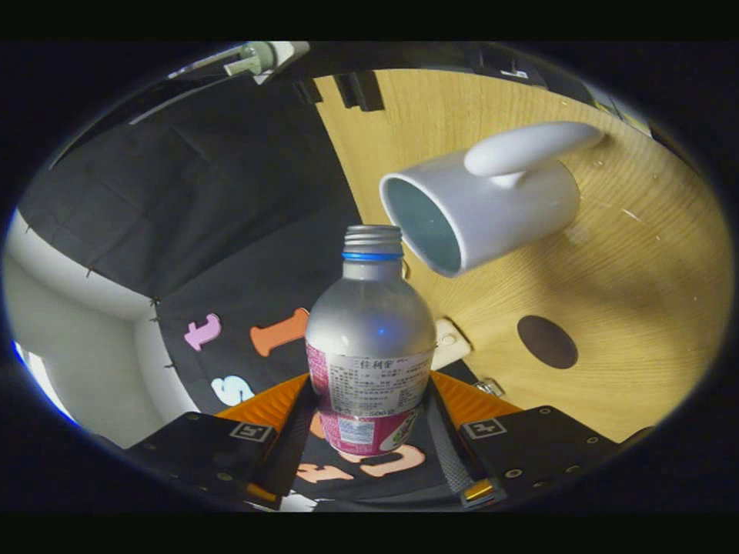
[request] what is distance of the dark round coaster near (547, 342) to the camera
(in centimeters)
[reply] The camera is 20.9 cm from the dark round coaster near (547, 342).
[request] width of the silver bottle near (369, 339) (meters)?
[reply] Looks like 0.059 m.
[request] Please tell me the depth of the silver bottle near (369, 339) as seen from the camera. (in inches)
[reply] Maybe 3.8 in.
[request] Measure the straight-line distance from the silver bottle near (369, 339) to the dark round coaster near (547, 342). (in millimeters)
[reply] 231 mm or so.
